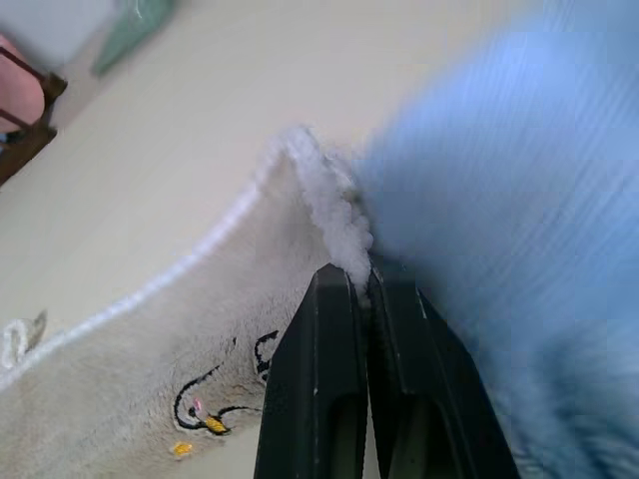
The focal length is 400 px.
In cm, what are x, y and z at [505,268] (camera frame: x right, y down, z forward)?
(3.9, 0.6, 8.0)

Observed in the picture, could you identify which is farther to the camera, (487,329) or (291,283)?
(291,283)

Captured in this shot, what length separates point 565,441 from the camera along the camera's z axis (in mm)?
65

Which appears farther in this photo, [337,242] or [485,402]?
[337,242]

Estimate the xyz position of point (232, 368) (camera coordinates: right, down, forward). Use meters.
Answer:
(-0.025, 0.039, 0.118)

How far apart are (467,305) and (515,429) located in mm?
24

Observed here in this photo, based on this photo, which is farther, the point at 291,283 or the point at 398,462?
the point at 291,283

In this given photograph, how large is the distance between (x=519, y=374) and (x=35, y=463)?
195mm

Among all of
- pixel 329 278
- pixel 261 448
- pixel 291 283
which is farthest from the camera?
pixel 291 283

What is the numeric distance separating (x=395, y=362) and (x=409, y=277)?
19mm

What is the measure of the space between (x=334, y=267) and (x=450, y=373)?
31mm

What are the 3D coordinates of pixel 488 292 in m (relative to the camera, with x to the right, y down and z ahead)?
(0.035, 0.011, 0.080)

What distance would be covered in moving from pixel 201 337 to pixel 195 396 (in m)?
0.018

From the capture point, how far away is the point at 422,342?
66mm

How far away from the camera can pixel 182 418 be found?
0.125 m

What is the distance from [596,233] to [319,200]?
5.6cm

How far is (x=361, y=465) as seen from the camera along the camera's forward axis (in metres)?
0.063

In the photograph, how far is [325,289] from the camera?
7.7 cm

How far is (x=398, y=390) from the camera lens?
0.060 meters

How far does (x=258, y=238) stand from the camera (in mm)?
123

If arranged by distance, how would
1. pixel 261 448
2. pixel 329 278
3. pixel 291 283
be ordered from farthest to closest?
pixel 291 283 → pixel 329 278 → pixel 261 448

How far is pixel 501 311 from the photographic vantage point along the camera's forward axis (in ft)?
0.255

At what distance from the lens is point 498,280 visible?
0.080 meters
